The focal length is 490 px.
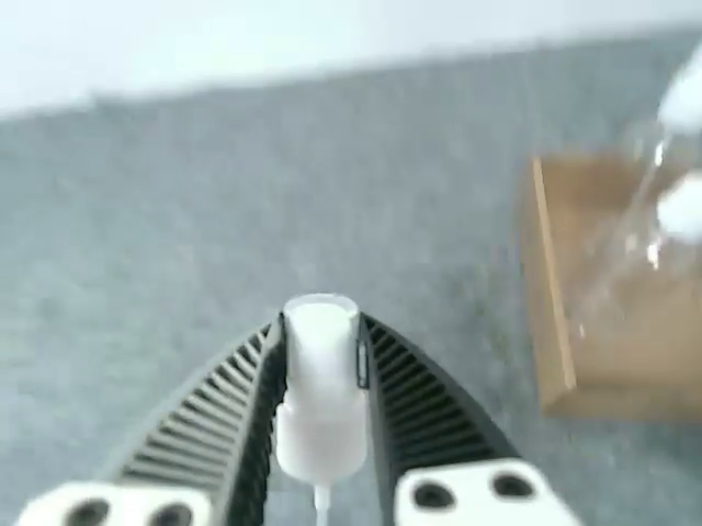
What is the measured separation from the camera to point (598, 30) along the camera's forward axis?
46.6 cm

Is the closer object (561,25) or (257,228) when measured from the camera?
(257,228)

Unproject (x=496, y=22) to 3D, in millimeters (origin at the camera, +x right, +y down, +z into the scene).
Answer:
(133, -221, 449)

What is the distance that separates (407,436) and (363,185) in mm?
321

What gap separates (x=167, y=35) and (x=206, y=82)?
0.053 m

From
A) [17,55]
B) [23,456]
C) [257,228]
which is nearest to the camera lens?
[23,456]

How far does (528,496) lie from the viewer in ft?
0.241

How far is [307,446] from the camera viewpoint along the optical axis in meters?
0.144

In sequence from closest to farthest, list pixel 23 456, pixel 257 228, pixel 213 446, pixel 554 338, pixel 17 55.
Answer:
pixel 213 446 → pixel 554 338 → pixel 23 456 → pixel 257 228 → pixel 17 55

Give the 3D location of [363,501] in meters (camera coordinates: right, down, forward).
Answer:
(0.008, 0.130, 0.275)

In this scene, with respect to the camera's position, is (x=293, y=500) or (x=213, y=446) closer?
(x=213, y=446)

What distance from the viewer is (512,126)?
0.416 m

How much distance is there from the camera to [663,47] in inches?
17.92

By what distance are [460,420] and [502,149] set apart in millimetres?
352

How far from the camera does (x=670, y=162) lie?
278 millimetres

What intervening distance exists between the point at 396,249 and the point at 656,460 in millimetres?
202

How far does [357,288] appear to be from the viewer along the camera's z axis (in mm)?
347

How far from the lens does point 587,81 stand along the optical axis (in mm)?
438

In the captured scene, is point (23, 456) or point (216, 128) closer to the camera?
point (23, 456)

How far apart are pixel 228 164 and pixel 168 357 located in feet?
0.565

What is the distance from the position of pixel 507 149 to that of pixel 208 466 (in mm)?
379

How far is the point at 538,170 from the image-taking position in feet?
1.047

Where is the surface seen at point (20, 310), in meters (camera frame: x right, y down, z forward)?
(-0.241, 0.032, 0.362)
